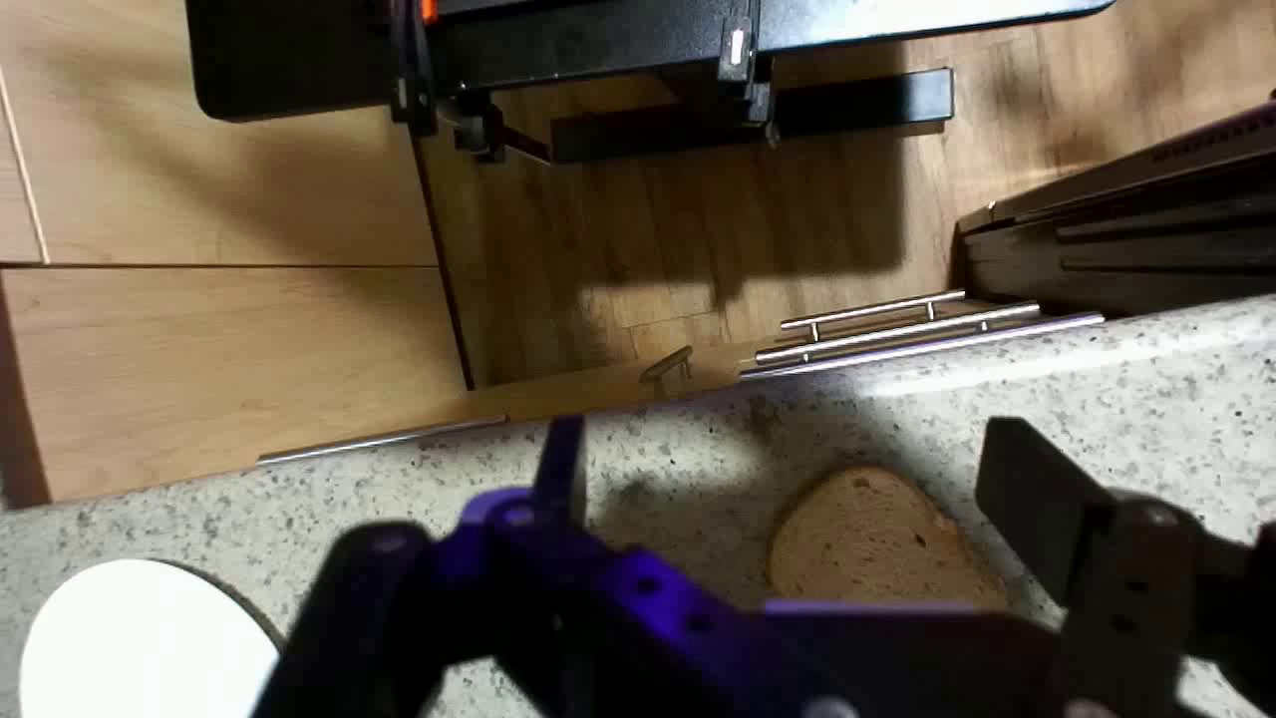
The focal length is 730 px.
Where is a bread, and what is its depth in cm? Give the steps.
Position in the image: (878, 538)
Endpoints: (772, 530), (970, 539)
Apparent size = sqrt((970 - 772)**2 + (539 - 530)**2) = 198 px
True size ~ 8.9 cm
Distance from the camera = focal length * true size / apparent size = 730 * 8.9 / 198 = 32.8 cm
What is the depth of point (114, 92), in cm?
71.4
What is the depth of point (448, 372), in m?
1.257
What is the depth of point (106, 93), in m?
0.706
